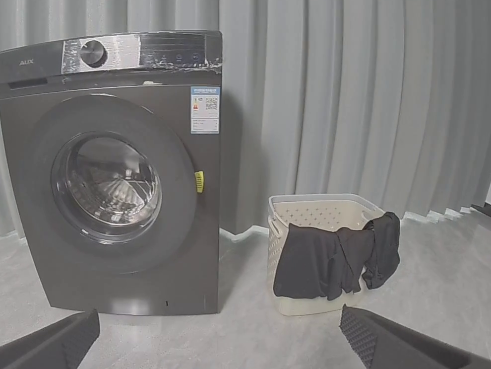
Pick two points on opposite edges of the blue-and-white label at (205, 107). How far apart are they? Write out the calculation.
Physical size: about 11.0 cm
Endpoints: (205, 86), (205, 133)
Apparent size = 133 - 86 = 47 px
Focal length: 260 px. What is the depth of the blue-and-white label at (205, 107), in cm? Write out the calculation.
Distance from the camera = focal length * physical size / apparent size = 260 * 11.0 / 47 = 60.9 cm
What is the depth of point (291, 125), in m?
1.154
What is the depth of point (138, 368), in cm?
61.2
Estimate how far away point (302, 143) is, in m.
1.255
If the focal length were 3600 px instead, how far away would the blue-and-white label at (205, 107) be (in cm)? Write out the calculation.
Distance from the camera = focal length * physical size / apparent size = 3600 * 11.0 / 47 = 842.6 cm
